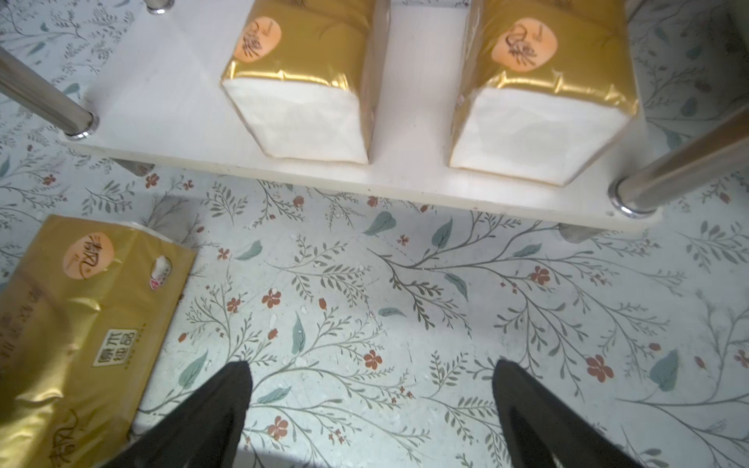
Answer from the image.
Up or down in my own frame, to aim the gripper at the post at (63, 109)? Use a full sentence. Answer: For pointing at the post at (63, 109), the required vertical shift in the gripper frame is up.
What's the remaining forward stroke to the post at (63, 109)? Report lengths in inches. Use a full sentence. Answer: In the gripper's forward direction, the gap from the tips to the post at (63, 109) measures 7.0 inches.
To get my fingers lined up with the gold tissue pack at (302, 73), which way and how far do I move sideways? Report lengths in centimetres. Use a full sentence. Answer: For the fingers to line up with the gold tissue pack at (302, 73), the hand should shift 3.9 centimetres to the left.
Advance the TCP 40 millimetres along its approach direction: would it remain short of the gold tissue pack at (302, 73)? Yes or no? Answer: yes
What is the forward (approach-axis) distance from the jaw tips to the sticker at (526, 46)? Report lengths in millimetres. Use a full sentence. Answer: Counting only the direction the gripper points, the sticker at (526, 46) is ahead of the jaw tips by 95 millimetres.
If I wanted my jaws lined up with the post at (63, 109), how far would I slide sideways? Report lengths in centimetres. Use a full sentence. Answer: To be in line with the post at (63, 109), the fingertips should slide 26.4 centimetres to the left.
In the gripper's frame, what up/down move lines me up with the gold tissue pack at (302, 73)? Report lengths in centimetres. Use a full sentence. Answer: The up/down offset of the gold tissue pack at (302, 73) from the tool axis, in gripper coordinates, is 9.5 centimetres up.
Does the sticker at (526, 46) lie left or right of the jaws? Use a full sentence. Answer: To grasp the sticker at (526, 46), the jaws have to slide right.
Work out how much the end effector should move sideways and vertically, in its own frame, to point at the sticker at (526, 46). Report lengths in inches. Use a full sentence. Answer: The sideways and vertical offset from the gripper's axis to the sticker at (526, 46) is 3.1 inches to the right and 4.2 inches up.
